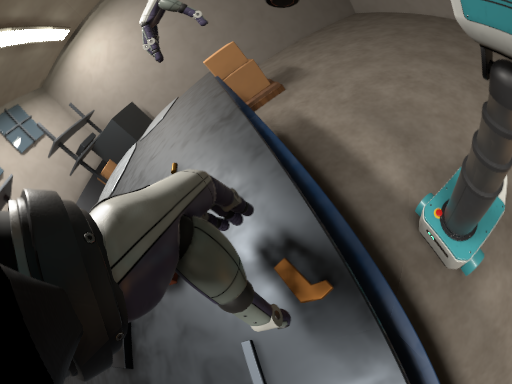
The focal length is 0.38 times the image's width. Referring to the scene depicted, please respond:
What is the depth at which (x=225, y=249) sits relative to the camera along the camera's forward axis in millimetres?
85

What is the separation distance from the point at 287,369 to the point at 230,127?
451 millimetres

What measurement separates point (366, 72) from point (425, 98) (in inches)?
32.96

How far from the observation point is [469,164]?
0.968 ft

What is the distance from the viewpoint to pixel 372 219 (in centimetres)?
93.1

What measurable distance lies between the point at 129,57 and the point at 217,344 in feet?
16.977

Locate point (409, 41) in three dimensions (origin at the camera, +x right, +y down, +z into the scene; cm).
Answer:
(212.5, -208.4, 151.0)

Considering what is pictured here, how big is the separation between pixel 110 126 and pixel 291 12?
4.749 metres

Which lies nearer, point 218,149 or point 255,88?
point 218,149

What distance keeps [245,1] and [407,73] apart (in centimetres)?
395.5

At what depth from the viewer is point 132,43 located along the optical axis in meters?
2.850

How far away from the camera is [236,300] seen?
0.291ft

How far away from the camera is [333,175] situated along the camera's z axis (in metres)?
1.242

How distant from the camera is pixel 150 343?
0.209 metres

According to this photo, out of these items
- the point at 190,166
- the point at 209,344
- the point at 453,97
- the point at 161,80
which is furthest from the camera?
the point at 161,80

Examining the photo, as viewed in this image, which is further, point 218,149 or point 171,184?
point 218,149

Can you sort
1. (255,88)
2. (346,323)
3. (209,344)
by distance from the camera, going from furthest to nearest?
(255,88)
(209,344)
(346,323)

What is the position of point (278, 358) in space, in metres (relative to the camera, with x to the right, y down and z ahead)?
(0.020, 0.147, 0.127)

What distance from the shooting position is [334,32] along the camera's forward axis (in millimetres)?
2992

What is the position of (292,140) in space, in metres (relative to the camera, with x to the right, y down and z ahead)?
(0.328, -0.463, 1.694)

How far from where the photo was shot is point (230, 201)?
0.523 feet

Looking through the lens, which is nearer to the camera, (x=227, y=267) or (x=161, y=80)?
(x=227, y=267)

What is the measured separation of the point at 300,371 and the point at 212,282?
127 mm
